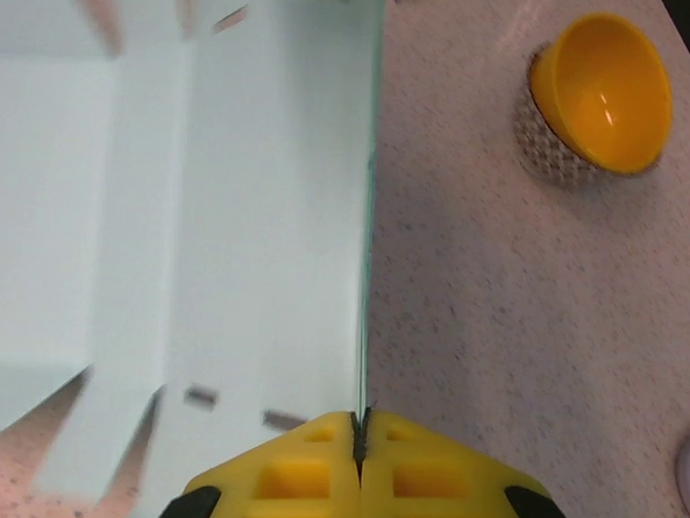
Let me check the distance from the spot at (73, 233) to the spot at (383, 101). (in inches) 9.2 inches.
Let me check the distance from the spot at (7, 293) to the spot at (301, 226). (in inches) 6.4 inches.
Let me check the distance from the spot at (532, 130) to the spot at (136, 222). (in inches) 10.3 inches.
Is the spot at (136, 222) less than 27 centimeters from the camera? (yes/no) Yes.
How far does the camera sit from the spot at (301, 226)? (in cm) 14.1 centimeters.
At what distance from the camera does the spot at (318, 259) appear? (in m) 0.134 meters.
